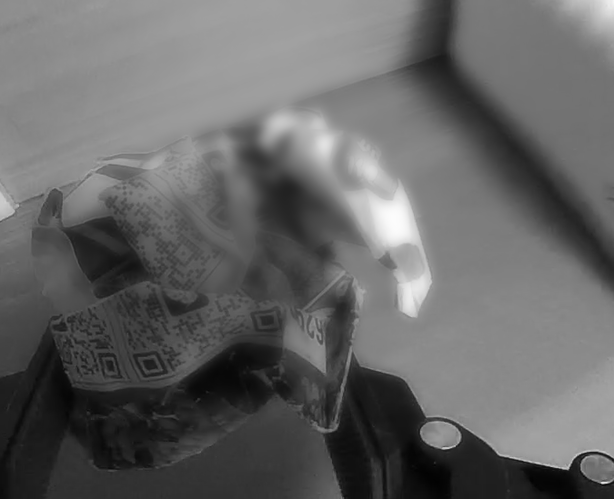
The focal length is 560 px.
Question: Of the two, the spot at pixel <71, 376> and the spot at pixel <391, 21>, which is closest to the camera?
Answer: Going with the spot at pixel <71, 376>.

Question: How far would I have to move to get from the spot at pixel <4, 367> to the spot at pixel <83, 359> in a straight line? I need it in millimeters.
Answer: Estimated: 126 millimetres.

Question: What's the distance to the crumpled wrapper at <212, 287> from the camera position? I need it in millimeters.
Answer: 89 millimetres, roughly.

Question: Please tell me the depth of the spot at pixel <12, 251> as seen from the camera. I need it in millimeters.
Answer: 217 millimetres.

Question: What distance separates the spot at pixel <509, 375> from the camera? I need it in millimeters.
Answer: Roughly 181 millimetres.

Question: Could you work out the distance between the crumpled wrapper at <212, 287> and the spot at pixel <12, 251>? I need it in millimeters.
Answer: It's about 169 millimetres.

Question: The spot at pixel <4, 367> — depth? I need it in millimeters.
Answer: Roughly 187 millimetres from the viewpoint.

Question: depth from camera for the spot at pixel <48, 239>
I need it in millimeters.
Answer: 96 millimetres from the camera.

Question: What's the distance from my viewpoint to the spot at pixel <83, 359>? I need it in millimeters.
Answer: 90 millimetres.

